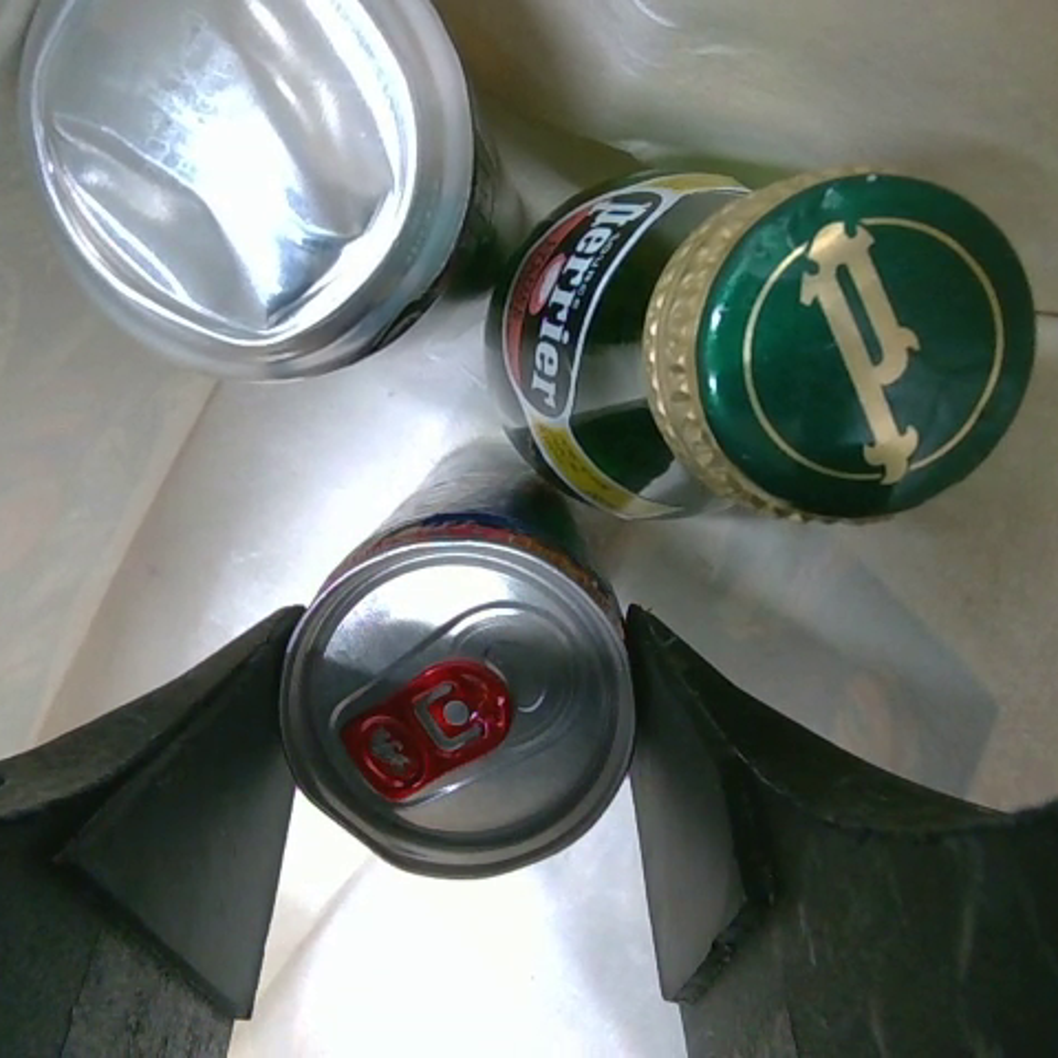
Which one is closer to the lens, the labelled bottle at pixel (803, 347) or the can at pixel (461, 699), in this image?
the labelled bottle

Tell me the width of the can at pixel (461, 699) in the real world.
52 millimeters

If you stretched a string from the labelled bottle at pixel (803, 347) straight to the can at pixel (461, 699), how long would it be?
76 millimeters

